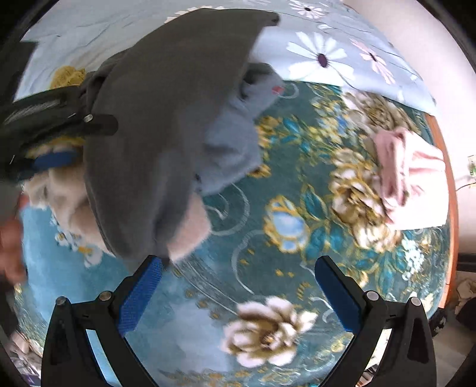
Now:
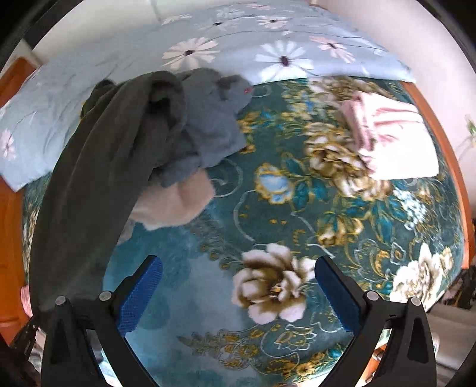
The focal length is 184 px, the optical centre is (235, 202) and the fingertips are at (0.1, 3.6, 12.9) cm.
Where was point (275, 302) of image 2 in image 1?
[265, 350]
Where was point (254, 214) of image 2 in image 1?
[258, 262]
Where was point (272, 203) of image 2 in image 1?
[282, 250]
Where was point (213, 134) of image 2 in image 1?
[223, 147]
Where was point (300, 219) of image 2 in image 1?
[309, 272]
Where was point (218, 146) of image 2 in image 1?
[228, 166]
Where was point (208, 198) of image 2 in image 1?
[202, 233]
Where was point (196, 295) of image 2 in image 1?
[180, 339]
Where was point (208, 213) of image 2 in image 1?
[199, 253]
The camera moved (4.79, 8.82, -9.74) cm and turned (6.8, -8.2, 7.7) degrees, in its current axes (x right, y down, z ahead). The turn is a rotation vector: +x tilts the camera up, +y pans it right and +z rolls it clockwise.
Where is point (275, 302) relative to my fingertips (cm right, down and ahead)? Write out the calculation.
Same point in image 1: (265, 350)
Lens distortion: too large to triangulate
Depth ≈ 29.1 cm
Right of the camera ≈ 7.1 cm
Down from the camera ≈ 17.9 cm
From the fingertips = (right, down, depth) - fingertips = (7.1, 17.9, 29.1) - (0.1, 3.6, 12.9) = (7.0, 14.3, 16.2) cm
Between the fingers? no
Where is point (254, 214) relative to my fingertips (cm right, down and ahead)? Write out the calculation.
Same point in image 1: (258, 262)
Lens distortion: small
Without the rotation = (258, 262) rotated by (-6.8, 8.2, -7.7) degrees = (297, 284)
Parallax in y = 284 - 214 = 70 px
Pixels from centre = 284 - 202 = 82 px
Depth = (focal length × move down - pixels from centre × move ahead) / parallax = (184 × 8.82 - 82 × (-9.74)) / 70 = (1622.88 - (-798.68)) / 70 = 2421.56 / 70 = 34.6 cm
Right of the camera = (x - centre x) × depth / focal length = (254 - 235) × 34.6 / 184 = 3.6 cm
Down from the camera = (y - centre y) × depth / focal length = (214 - 202) × 34.6 / 184 = 2.3 cm
From the fingertips = (right, down, depth) - fingertips = (3.6, 2.3, 34.6) - (0.1, 3.6, 12.9) = (3.5, -1.3, 21.7) cm
Between the fingers? no
